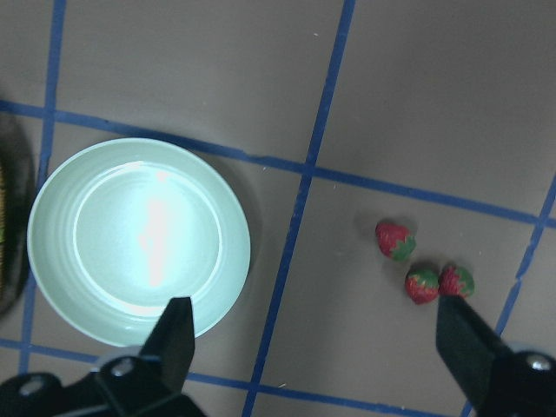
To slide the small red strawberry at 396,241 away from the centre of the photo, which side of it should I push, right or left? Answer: left
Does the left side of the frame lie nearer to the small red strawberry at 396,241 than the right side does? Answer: no
